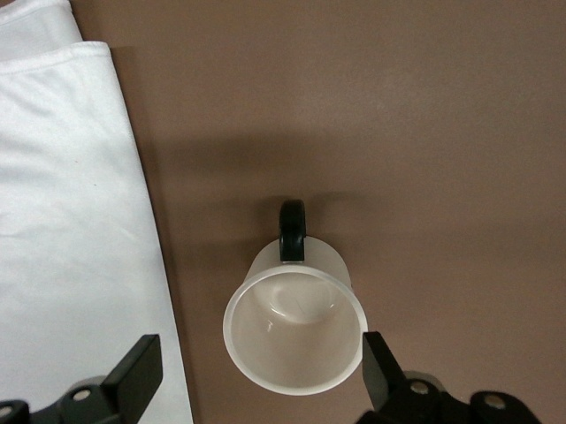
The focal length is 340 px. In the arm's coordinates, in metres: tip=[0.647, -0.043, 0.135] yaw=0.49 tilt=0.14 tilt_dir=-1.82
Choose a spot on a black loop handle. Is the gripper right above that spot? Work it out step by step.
Black loop handle: pixel (292, 214)
Spot straight below the gripper: (286, 247)
Offset right in the picture ≈ 0.009 m
Offset up in the picture ≈ 0.043 m
Picture right, in the arm's axes = (cos(yaw), sin(yaw)) = (cos(0.49), sin(0.49)) = (0.882, 0.471)
Picture up, in the arm's axes = (-sin(yaw), cos(yaw)) = (-0.471, 0.882)
Move = offset right × picture right + offset up × picture up = 0.009 × (0.882, 0.471) + 0.043 × (-0.471, 0.882) = (-0.012, 0.042) m
Goal = tip + move = (0.647, -0.043) + (-0.012, 0.042) = (0.635, -0.001) m
Length of the move = √((-0.012)² + 0.042²) = 0.044 m
Lined up (within 0.02 m)? 0.044 ≥ 0.02, so no
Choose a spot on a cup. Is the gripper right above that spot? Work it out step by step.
Cup: pixel (295, 322)
Spot straight below the gripper: (286, 247)
Offset right in the picture ≈ 0.008 m
Offset up in the picture ≈ -0.072 m
Picture right, in the arm's axes = (cos(yaw), sin(yaw)) = (cos(0.49), sin(0.49)) = (0.882, 0.471)
Picture up, in the arm's axes = (-sin(yaw), cos(yaw)) = (-0.471, 0.882)
Move = offset right × picture right + offset up × picture up = 0.008 × (0.882, 0.471) + (-0.072) × (-0.471, 0.882) = (0.041, -0.060) m
Goal = tip + move = (0.647, -0.043) + (0.041, -0.060) = (0.688, -0.103) m
Length of the move = √(0.041² + (-0.060)²) = 0.073 m
Lined up (within 0.02 m)? 0.073 ≥ 0.02, so no
